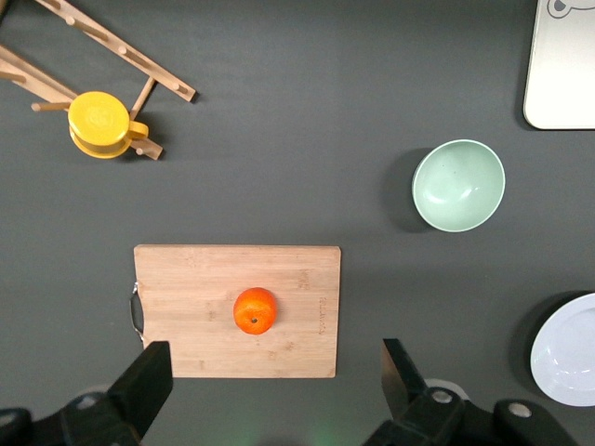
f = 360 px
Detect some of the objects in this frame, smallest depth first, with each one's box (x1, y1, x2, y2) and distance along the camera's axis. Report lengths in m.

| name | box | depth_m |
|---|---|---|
| yellow mug | [68, 91, 149, 159] | 0.441 |
| wooden mug rack | [0, 0, 197, 160] | 0.517 |
| orange fruit | [233, 287, 277, 334] | 0.542 |
| light green bowl | [412, 139, 505, 232] | 0.560 |
| wooden cutting board | [134, 245, 340, 378] | 0.593 |
| white plate | [531, 294, 595, 406] | 0.630 |

